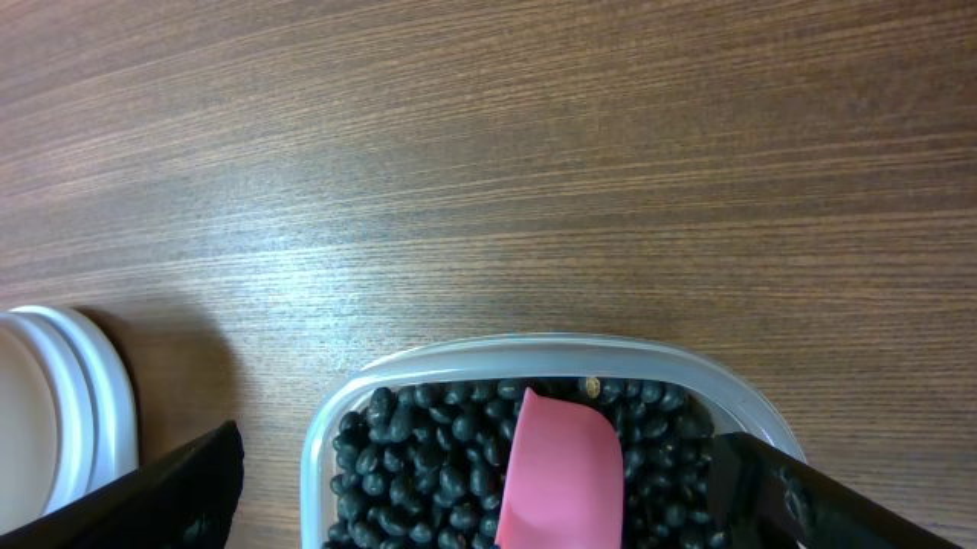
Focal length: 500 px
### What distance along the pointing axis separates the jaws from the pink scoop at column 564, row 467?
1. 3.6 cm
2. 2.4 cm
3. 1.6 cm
1

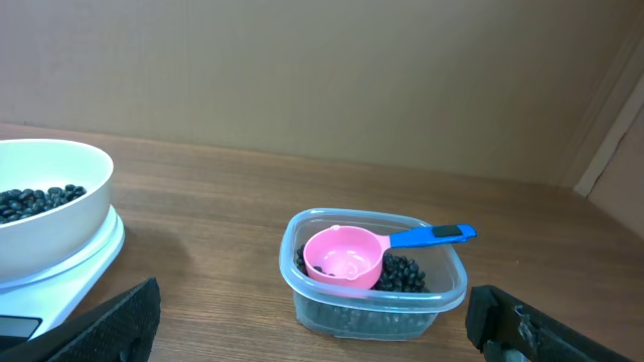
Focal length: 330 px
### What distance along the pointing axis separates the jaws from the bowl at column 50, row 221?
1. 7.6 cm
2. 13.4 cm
2

